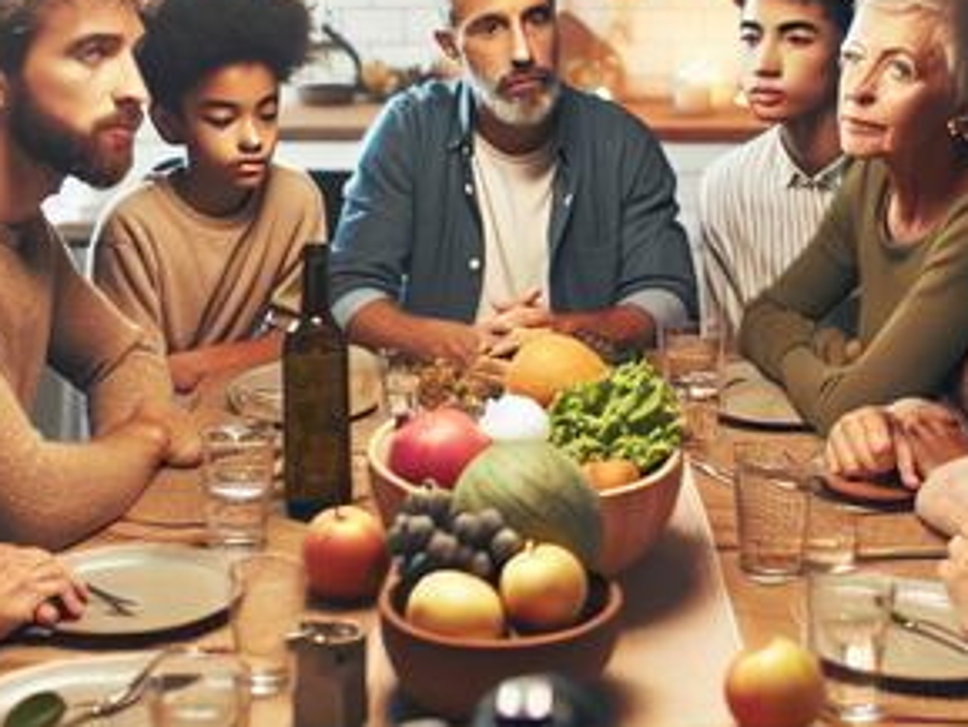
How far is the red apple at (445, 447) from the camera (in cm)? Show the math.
Opposite edges: (464, 412), (403, 480)
Real size ≈ 9.8 cm
Apparent size = √((464 − 403)² + (480 − 412)²) = 91 px
Focal length ≈ 1550 px
Depth = focal length × real size / apparent size = 1550 × 9.8 / 91 = 166.9 cm
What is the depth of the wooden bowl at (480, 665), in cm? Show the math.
Opposite edges: (382, 639), (617, 637)
Real size ≈ 19.7 cm
Apparent size = √((617 − 382)² + (639 − 637)²) = 235 px
Depth = focal length × real size / apparent size = 1550 × 19.7 / 235 = 129.9 cm
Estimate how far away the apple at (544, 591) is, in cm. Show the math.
Opposite edges: (499, 586), (589, 586)
Real size ≈ 7.7 cm
Apparent size = 589 − 499 = 90 px
Depth = focal length × real size / apparent size = 1550 × 7.7 / 90 = 132.6 cm
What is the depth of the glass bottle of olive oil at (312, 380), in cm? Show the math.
Opposite edges: (312, 242), (317, 511)
Real size ≈ 33.9 cm
Apparent size = √((317 − 312)² + (511 − 242)²) = 269 px
Depth = focal length × real size / apparent size = 1550 × 33.9 / 269 = 195.3 cm
